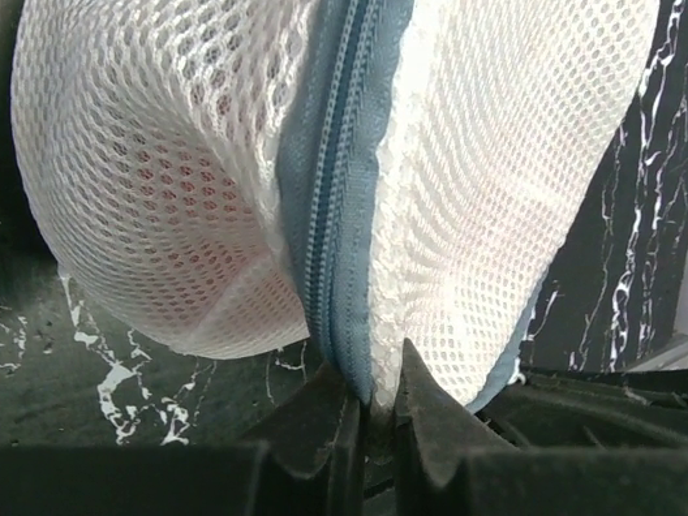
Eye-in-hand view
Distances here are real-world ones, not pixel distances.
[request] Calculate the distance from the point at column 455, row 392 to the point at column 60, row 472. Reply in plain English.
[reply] ~13.5 cm
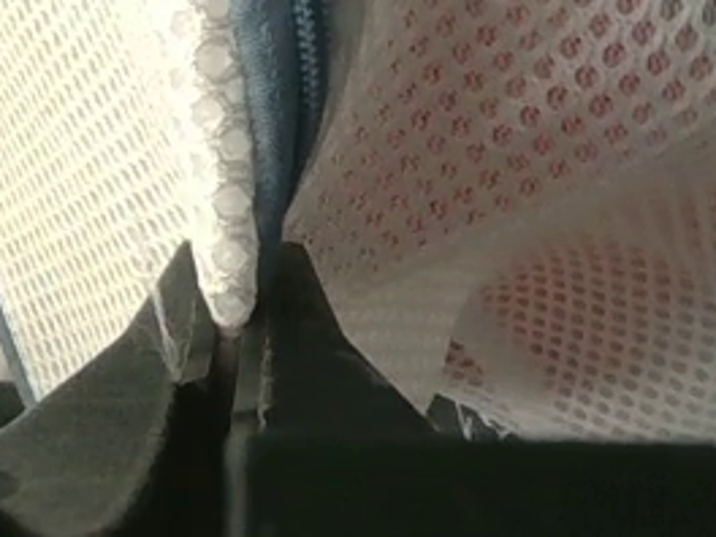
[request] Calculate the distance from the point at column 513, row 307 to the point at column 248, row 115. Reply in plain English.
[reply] ~6.3 cm
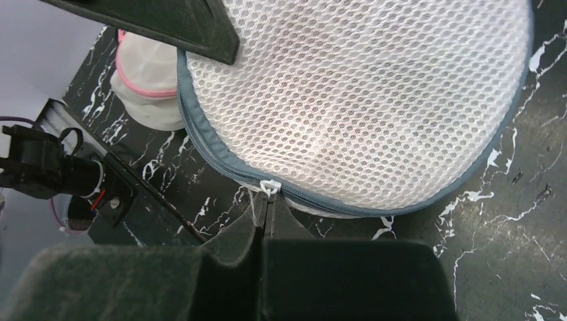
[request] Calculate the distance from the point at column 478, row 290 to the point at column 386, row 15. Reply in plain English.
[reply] ~23.6 cm
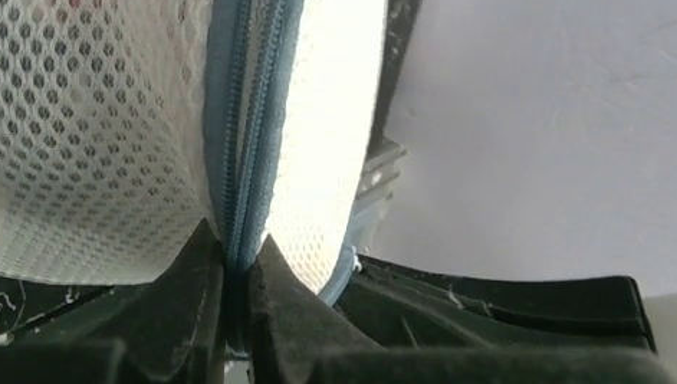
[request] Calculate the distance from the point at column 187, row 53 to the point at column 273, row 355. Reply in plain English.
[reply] ~6.9 cm
